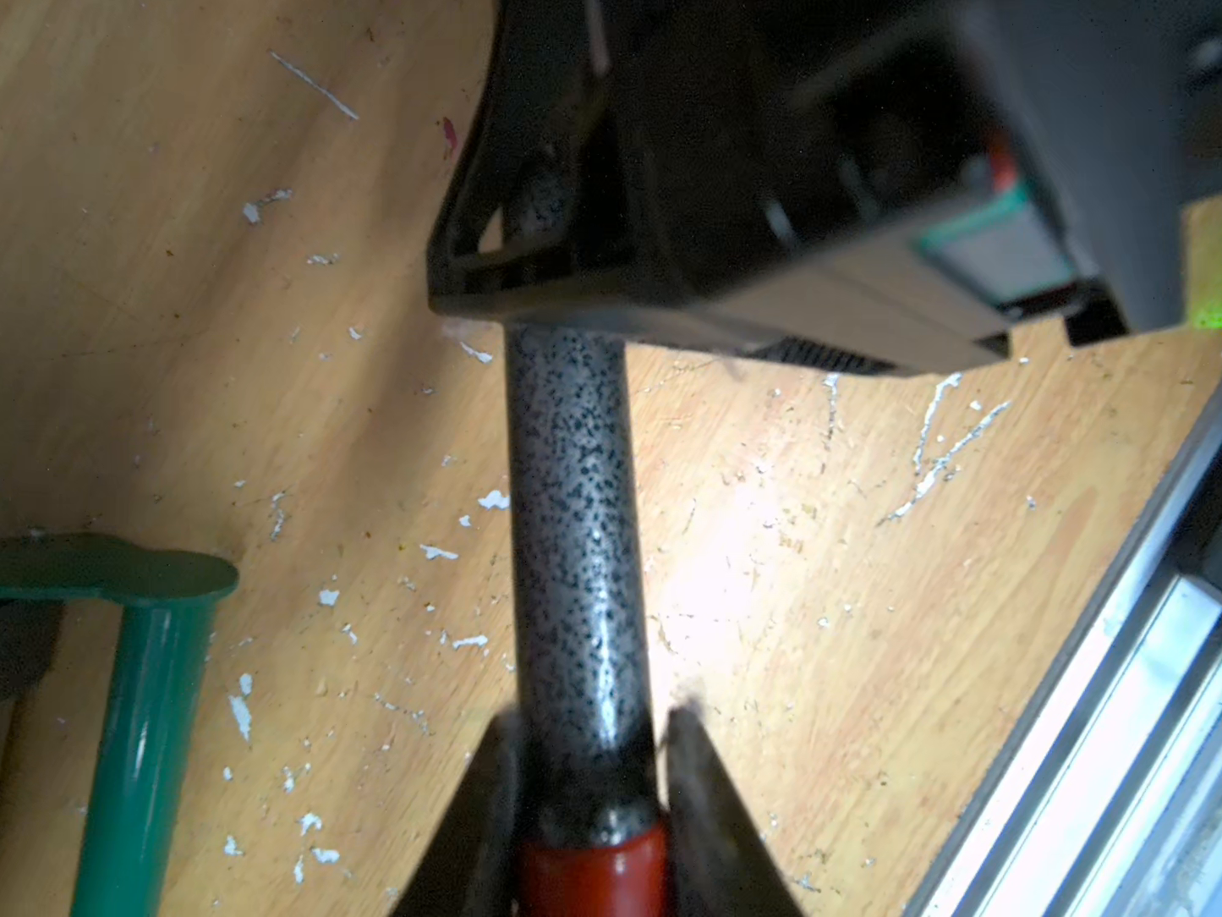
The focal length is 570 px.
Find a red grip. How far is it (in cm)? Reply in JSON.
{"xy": [572, 883], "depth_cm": 6.0}
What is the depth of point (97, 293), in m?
0.17
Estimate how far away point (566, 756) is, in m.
0.06
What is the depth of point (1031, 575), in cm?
20.2
